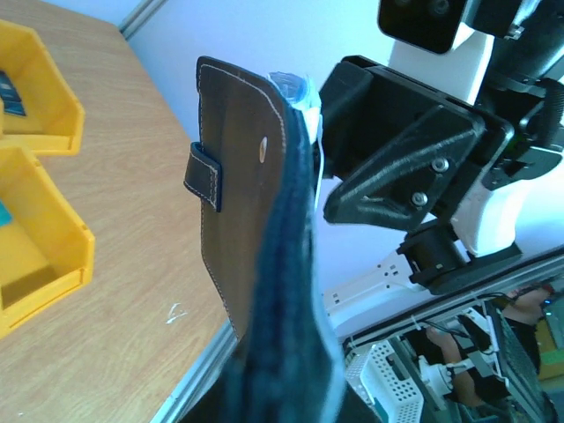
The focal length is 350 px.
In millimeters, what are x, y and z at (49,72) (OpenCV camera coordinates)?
(-327, -194, 486)

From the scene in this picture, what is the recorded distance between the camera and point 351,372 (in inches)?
32.60

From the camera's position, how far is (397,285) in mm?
502

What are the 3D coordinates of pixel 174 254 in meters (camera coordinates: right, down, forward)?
(-0.186, 0.081, 0.616)

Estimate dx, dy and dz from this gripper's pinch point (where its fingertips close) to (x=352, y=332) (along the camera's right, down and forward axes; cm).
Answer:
(20.1, 30.4, 84.4)

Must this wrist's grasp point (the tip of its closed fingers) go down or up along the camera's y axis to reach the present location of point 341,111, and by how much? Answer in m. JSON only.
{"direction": "up", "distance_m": 0.083}

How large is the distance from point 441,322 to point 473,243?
1.653ft

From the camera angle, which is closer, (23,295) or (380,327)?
(23,295)

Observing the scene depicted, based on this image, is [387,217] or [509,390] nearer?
[387,217]

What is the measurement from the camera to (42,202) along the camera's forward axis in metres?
0.394

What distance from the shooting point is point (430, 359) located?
1.448 metres

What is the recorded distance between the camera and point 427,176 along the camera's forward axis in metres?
0.170

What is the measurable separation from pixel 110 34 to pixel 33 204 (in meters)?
0.576

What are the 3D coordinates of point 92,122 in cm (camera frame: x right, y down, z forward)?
(-33.1, -15.3, 60.9)

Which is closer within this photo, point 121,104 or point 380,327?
point 121,104

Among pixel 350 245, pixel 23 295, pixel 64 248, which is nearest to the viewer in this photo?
pixel 23 295

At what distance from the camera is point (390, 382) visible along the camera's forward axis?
1006 mm

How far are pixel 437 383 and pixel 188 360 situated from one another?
124.2 cm

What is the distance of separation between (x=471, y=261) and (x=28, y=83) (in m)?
0.676

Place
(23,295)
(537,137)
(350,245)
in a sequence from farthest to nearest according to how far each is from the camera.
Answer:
(350,245) → (23,295) → (537,137)

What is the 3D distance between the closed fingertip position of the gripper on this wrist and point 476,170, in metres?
0.141

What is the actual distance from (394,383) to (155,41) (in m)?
1.145

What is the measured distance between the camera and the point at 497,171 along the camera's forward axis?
265 millimetres

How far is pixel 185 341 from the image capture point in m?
0.538

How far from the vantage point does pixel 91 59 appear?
69.3 cm

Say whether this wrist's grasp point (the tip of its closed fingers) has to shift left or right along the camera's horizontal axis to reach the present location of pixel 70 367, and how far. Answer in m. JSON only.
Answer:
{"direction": "left", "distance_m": 0.236}

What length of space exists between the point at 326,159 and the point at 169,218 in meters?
0.513
